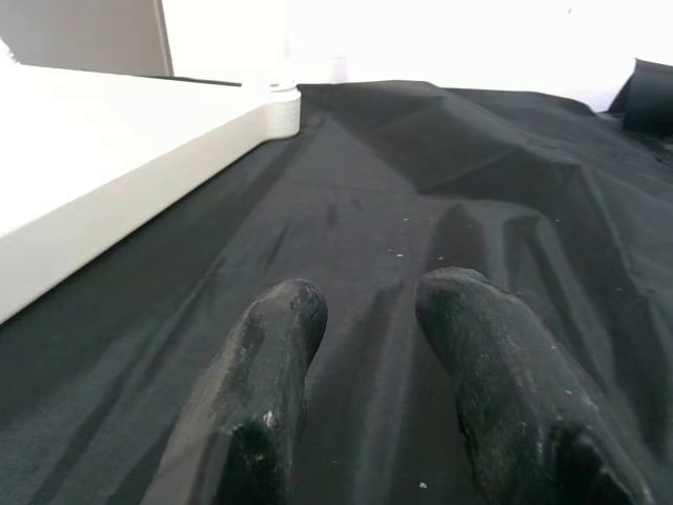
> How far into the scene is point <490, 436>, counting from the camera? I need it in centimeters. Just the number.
6.5
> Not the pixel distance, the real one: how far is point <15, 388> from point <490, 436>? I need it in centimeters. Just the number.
13.7
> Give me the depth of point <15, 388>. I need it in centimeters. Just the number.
12.8
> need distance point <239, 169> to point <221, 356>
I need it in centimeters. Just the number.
23.2
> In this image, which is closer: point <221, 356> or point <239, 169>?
point <221, 356>
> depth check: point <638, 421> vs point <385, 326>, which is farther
point <385, 326>
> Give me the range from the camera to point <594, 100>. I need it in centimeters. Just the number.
46.0
